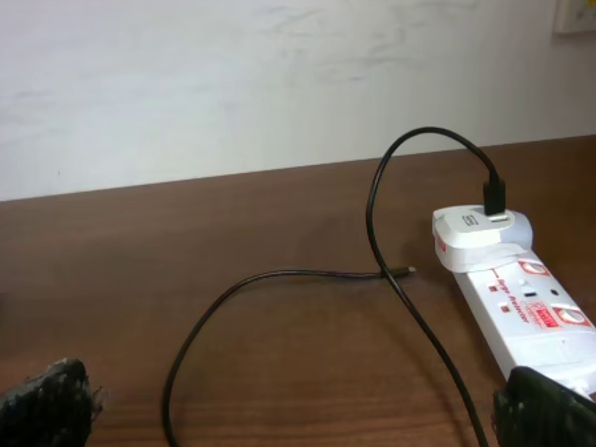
<question>Can you tell me whether the spot at pixel (527,192) or the spot at pixel (383,353) is closer to the camera?</question>
<answer>The spot at pixel (383,353)</answer>
<question>Order the spot at pixel (305,319) and the spot at pixel (393,245) by distance to the camera: which is closest?</question>
<answer>The spot at pixel (305,319)</answer>
<question>What distance separates the spot at pixel (403,294) from the camera?</question>
<answer>0.356m</answer>
<question>Tell me the distance from the viewpoint to the spot at pixel (519,419).</question>
<answer>0.088m</answer>
<question>Tell me the distance from the viewpoint to the spot at pixel (264,145).</question>
<answer>0.613m</answer>
